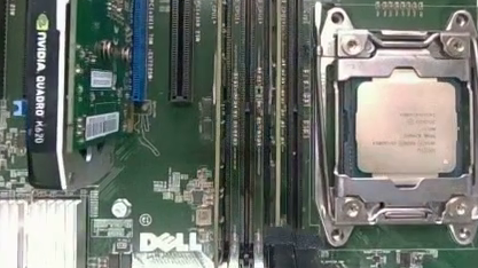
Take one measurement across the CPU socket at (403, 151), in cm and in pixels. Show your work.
Real size ≈ 8.3 cm
Opposite edges: (402, 31), (404, 224)
Size in pixels = √((404 − 402)² + (224 − 31)²) = 193 px
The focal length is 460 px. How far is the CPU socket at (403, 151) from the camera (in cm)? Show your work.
Distance from the camera = focal length × real size ÷ size in pixels = 460 × 8.3 ÷ 193 = 19.8 cm
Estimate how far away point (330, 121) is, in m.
0.196
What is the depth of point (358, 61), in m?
0.195
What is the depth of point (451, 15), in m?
0.202
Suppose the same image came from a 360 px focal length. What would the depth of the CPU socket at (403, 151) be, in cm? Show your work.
Distance from the camera = focal length × real size ÷ size in pixels = 360 × 8.3 ÷ 193 = 15.5 cm
